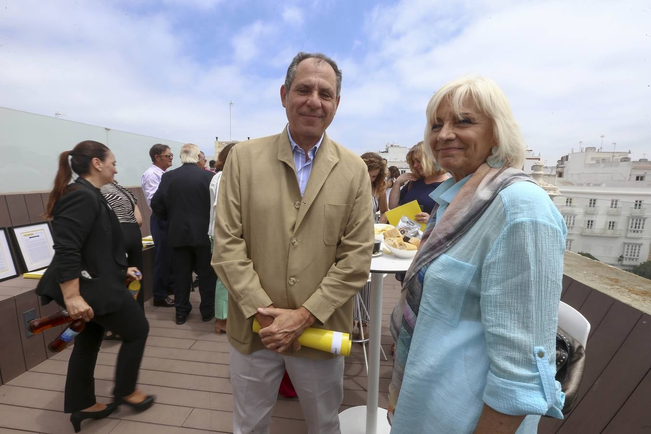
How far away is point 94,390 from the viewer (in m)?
2.09

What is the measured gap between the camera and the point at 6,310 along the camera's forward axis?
220cm

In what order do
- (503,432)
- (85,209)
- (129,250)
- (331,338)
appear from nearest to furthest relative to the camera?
1. (503,432)
2. (331,338)
3. (85,209)
4. (129,250)

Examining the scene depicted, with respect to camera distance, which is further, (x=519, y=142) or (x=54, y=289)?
(x=54, y=289)

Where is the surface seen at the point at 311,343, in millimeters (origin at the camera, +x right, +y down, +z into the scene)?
(-57, 509, 1225)

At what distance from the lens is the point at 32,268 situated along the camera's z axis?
9.39 ft

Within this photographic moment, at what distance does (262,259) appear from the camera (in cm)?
127

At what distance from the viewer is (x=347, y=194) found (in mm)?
1311

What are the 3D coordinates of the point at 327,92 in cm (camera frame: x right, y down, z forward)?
(1, -52, 127)

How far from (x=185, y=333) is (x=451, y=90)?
325 cm

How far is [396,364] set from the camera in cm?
106

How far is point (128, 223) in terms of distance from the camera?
2.64 m

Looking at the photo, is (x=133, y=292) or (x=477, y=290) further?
(x=133, y=292)

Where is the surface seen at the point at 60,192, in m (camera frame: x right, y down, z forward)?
(-1.53, -0.14, 1.75)

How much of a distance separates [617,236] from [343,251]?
15.5 ft

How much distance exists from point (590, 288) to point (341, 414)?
1.69m

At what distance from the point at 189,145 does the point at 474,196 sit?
321 cm

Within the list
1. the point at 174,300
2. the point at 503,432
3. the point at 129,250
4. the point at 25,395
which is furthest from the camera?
the point at 174,300

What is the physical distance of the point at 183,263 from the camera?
3.28m

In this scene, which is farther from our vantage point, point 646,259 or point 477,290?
point 646,259

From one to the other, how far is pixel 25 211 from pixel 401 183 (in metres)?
4.02

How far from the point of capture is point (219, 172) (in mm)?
3127

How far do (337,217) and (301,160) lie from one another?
1.05 feet
